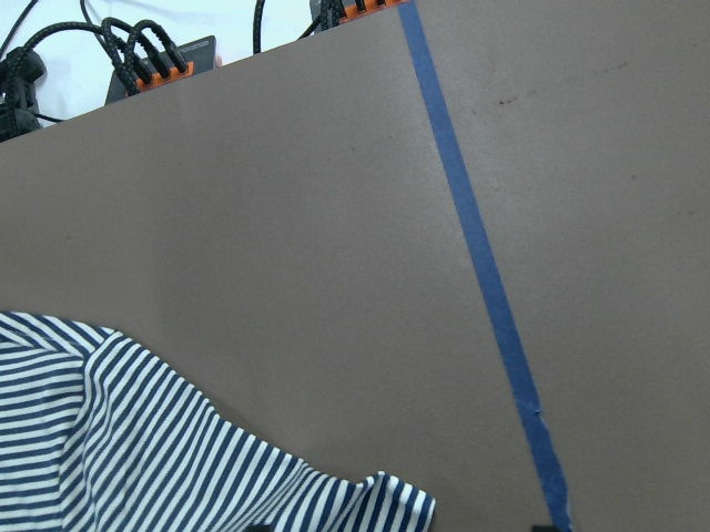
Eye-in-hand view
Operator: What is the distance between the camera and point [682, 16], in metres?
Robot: 0.255
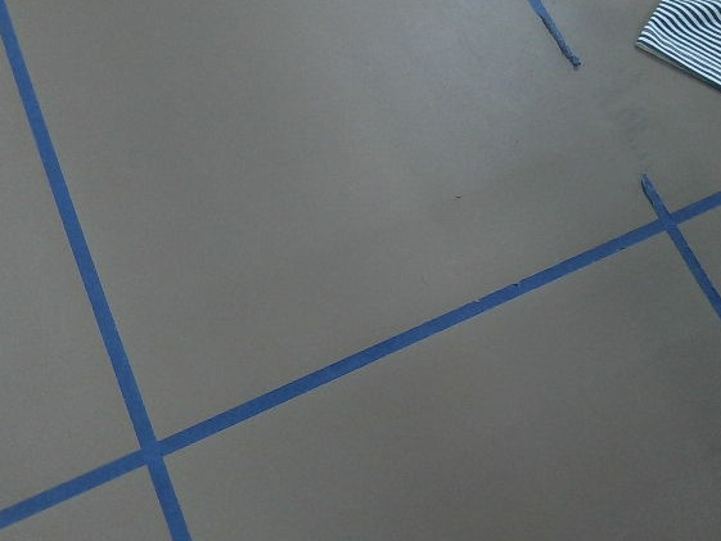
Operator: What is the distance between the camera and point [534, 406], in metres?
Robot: 0.404
